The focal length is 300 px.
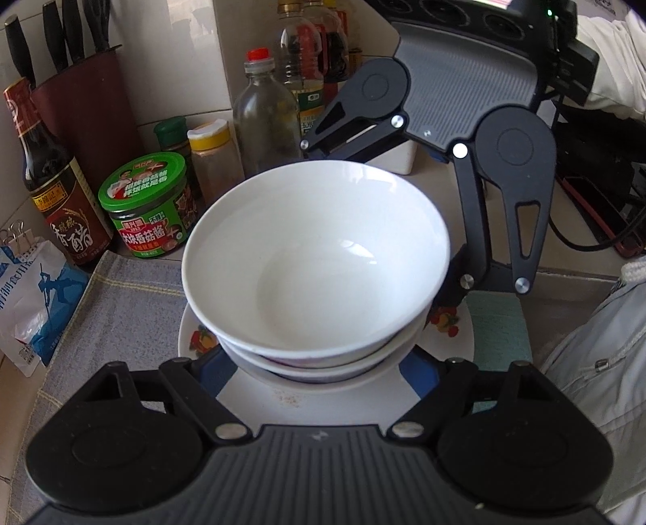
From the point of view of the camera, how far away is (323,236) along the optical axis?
5.76 inches

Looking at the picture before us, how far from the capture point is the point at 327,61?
14.56 inches

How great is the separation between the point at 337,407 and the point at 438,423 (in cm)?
11.9

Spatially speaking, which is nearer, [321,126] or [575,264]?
[321,126]

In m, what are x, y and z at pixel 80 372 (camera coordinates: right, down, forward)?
(-0.213, 0.092, 0.193)

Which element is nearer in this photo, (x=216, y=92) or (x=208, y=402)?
(x=208, y=402)

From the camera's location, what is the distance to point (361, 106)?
0.136 m

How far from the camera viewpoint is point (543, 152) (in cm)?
8.9

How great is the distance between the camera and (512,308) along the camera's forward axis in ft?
0.692

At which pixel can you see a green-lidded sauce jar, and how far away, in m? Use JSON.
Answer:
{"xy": [145, 210], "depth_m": 0.244}

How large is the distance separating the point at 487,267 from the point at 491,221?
0.205 m

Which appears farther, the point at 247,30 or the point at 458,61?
the point at 247,30

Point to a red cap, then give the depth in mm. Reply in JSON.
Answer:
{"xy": [258, 54], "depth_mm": 221}

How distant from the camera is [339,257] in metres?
0.146

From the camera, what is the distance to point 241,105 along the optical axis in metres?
0.250

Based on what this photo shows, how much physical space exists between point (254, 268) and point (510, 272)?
120 millimetres

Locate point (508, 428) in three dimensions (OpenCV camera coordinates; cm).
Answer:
(4.4, 3.7, 5.3)

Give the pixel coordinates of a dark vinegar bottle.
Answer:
[53, 181]

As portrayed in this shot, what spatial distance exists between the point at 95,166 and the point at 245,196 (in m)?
0.263

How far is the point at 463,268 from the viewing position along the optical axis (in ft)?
0.433

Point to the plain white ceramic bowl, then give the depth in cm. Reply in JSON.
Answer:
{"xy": [315, 258], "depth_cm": 14.7}
